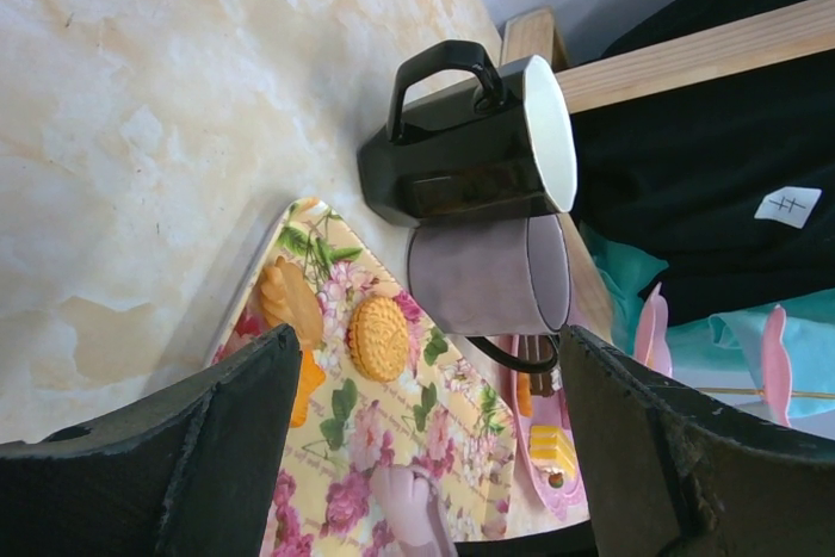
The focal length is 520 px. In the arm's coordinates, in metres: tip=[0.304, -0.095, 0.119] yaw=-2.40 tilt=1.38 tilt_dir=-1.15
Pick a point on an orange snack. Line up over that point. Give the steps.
Orange snack: pixel (313, 375)
Where the gripper would land: (197, 365)
Offset right in the image ≈ 0.052 m
Offset up in the image ≈ 0.002 m
Image right, in the arm's axes = (cos(yaw), sin(yaw)) = (cos(-2.40), sin(-2.40)) = (-0.737, -0.675)
Image up, in the arm's axes = (-sin(yaw), cos(yaw)) = (0.675, -0.737)
Move = offset right × image right + offset up × image up = 0.052 × (-0.737, -0.675) + 0.002 × (0.675, -0.737) = (-0.037, -0.037) m
New position = tip + move = (0.304, -0.095) + (-0.037, -0.037) = (0.267, -0.132) m
Length of the move = √((-0.037)² + (-0.037)²) = 0.052 m
Lined up before the move (within 0.02 m)? 0.052 ≥ 0.02, so no
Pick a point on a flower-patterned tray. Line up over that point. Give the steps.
Flower-patterned tray: pixel (432, 420)
Where the gripper would land: (197, 365)
Offset right in the image ≈ 0.181 m
Offset up in the image ≈ -0.013 m
Image right, in the arm's axes = (cos(yaw), sin(yaw)) = (cos(-2.40), sin(-2.40)) = (-0.737, -0.675)
Image up, in the arm's axes = (-sin(yaw), cos(yaw)) = (0.675, -0.737)
Move = offset right × image right + offset up × image up = 0.181 × (-0.737, -0.675) + (-0.013) × (0.675, -0.737) = (-0.142, -0.113) m
New position = tip + move = (0.304, -0.095) + (-0.142, -0.113) = (0.162, -0.208) m
Length of the move = √((-0.142)² + (-0.113)²) = 0.181 m
Lined up before the move (within 0.02 m)? 0.181 ≥ 0.02, so no
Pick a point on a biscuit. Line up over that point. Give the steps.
Biscuit: pixel (379, 333)
Where the gripper would land: (197, 365)
Offset right in the image ≈ 0.102 m
Offset up in the image ≈ 0.030 m
Image right, in the arm's axes = (cos(yaw), sin(yaw)) = (cos(-2.40), sin(-2.40)) = (-0.737, -0.675)
Image up, in the arm's axes = (-sin(yaw), cos(yaw)) = (0.675, -0.737)
Move = offset right × image right + offset up × image up = 0.102 × (-0.737, -0.675) + 0.030 × (0.675, -0.737) = (-0.055, -0.091) m
New position = tip + move = (0.304, -0.095) + (-0.055, -0.091) = (0.249, -0.186) m
Length of the move = √((-0.055)² + (-0.091)²) = 0.106 m
Lined up before the move (within 0.02 m)? 0.106 ≥ 0.02, so no
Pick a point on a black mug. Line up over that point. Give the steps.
Black mug: pixel (467, 160)
Where the gripper would land: (197, 365)
Offset right in the image ≈ 0.081 m
Offset up in the image ≈ 0.109 m
Image right, in the arm's axes = (cos(yaw), sin(yaw)) = (cos(-2.40), sin(-2.40)) = (-0.737, -0.675)
Image up, in the arm's axes = (-sin(yaw), cos(yaw)) = (0.675, -0.737)
Move = offset right × image right + offset up × image up = 0.081 × (-0.737, -0.675) + 0.109 × (0.675, -0.737) = (0.014, -0.135) m
New position = tip + move = (0.304, -0.095) + (0.014, -0.135) = (0.318, -0.230) m
Length of the move = √(0.014² + (-0.135)²) = 0.136 m
Lined up before the move (within 0.02 m)? 0.136 ≥ 0.02, so no
